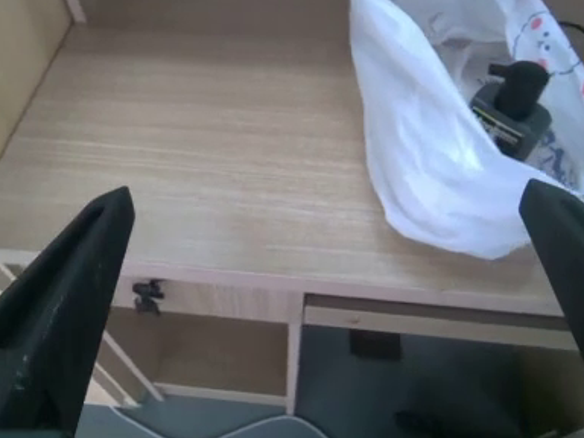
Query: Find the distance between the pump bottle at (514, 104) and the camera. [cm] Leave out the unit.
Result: 41.0
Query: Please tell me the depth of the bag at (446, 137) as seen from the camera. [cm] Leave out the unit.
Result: 39.0
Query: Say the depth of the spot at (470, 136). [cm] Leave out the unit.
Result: 37.5
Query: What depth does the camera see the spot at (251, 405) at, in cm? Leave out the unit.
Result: 106.1
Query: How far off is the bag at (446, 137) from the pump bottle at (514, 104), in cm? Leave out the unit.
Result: 7.1
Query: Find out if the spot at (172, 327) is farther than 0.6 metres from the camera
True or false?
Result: true
